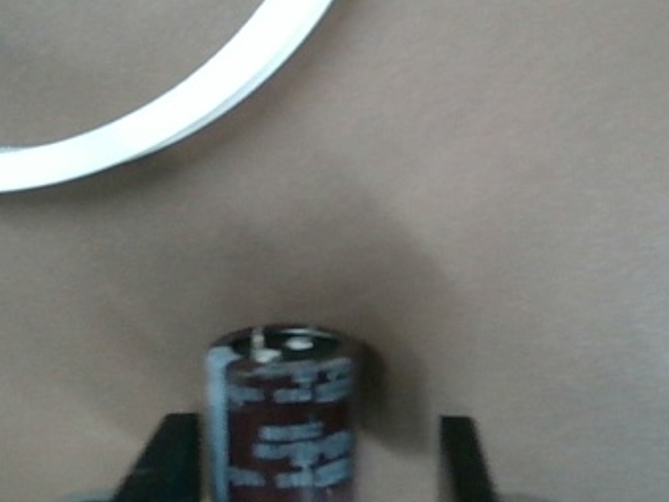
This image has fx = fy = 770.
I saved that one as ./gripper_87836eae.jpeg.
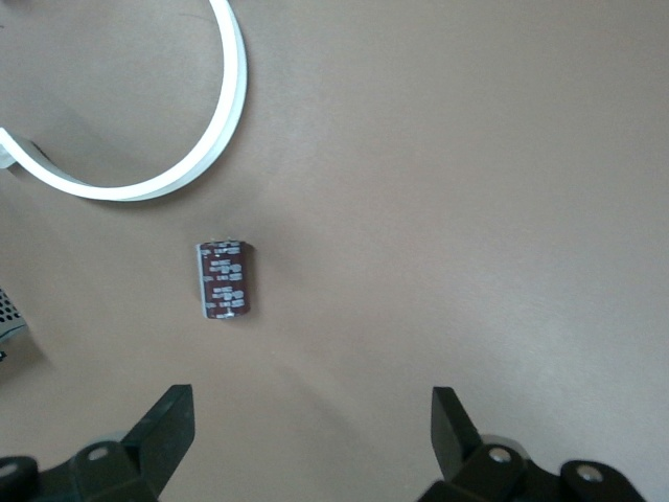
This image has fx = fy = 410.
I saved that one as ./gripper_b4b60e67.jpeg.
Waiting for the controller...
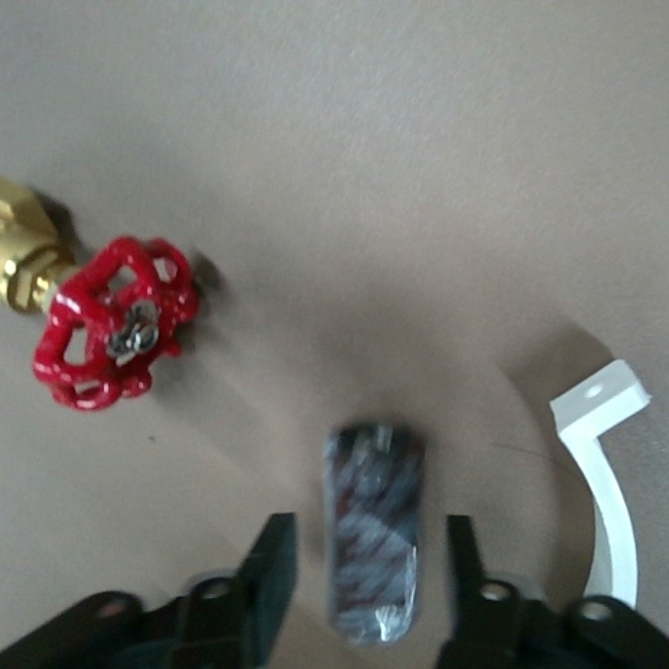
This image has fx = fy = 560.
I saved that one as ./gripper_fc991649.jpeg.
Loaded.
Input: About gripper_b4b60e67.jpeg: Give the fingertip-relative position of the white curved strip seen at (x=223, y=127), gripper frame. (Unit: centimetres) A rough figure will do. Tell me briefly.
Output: Looks like 6 centimetres left, 13 centimetres up and 9 centimetres forward.
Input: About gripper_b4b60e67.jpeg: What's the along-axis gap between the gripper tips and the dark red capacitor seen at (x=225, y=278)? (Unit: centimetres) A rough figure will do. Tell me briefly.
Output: About 8 centimetres, forward only.
